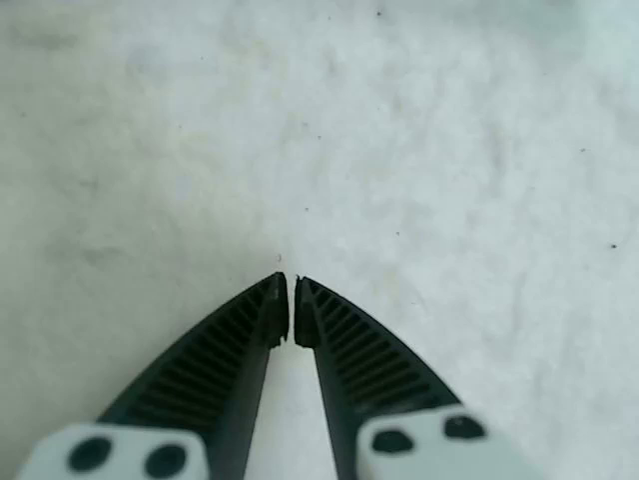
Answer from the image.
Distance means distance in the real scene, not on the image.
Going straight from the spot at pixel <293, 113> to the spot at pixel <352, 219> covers 2 inches.
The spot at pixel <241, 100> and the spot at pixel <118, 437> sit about 5 inches from each other.
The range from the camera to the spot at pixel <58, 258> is 6 inches.
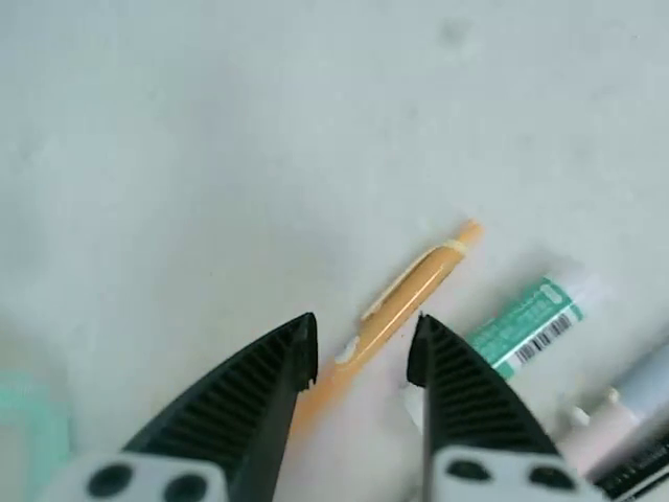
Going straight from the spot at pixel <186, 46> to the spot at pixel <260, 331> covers 6 inches.
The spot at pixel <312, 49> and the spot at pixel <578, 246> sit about 6 inches from each other.
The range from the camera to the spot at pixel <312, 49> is 9 inches.
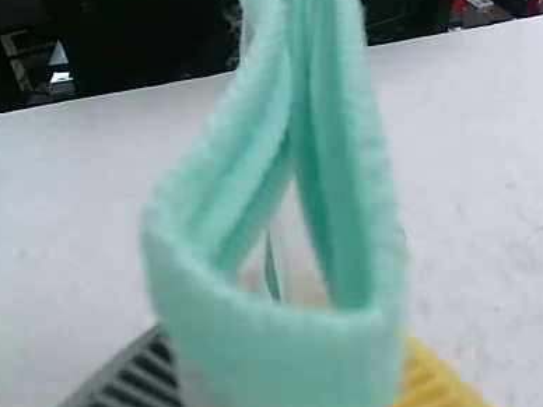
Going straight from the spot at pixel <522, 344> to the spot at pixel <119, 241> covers 9 inches.
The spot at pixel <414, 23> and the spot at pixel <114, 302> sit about 19 inches from each other.
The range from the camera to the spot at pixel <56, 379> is 12 inches.
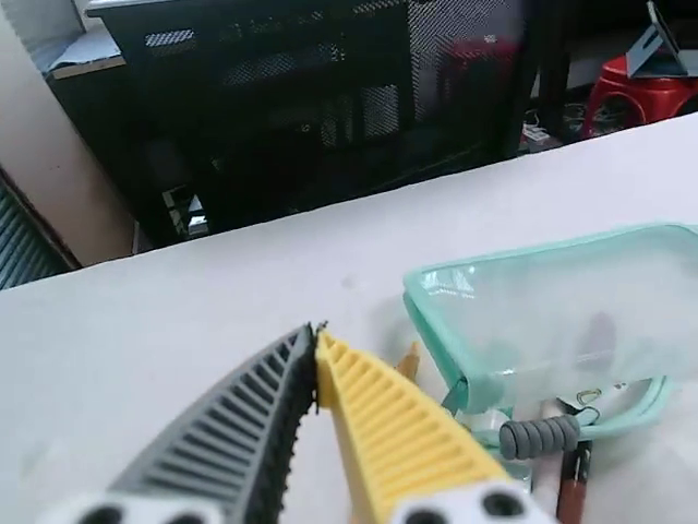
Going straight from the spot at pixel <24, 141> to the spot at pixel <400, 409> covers 40 inches.
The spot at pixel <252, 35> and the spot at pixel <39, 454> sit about 14 inches from each other.
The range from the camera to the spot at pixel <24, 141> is 35 inches.
